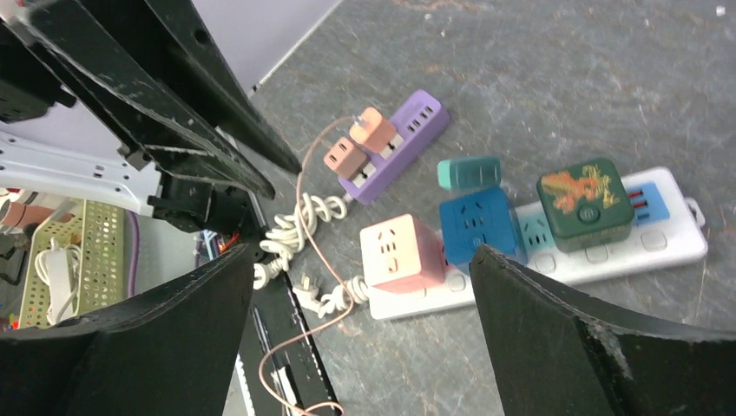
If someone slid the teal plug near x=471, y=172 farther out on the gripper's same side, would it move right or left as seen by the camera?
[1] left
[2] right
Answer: 2
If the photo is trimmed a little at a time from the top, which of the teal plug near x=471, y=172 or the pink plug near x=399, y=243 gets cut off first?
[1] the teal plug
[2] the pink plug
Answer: 1
